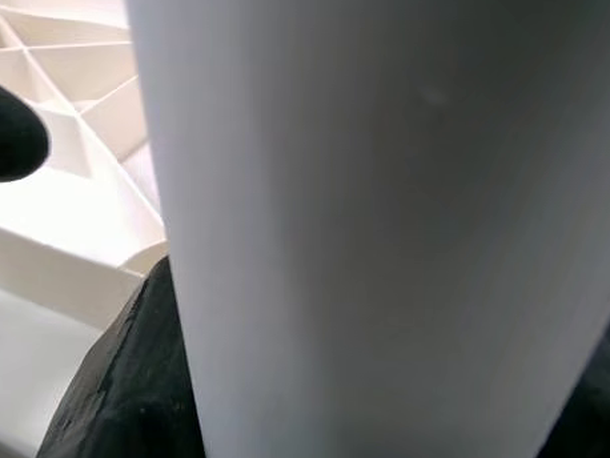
pixel (76, 384) z distance from camera = 64 millimetres
point-to-point distance pixel (76, 384)–pixel (569, 136) = 59 millimetres
range to pixel (212, 80) = 45 millimetres
pixel (117, 364) depth (from camera) = 61 millimetres
farthest of pixel (505, 35) and pixel (590, 425) = pixel (590, 425)
depth to pixel (518, 215) = 47 millimetres
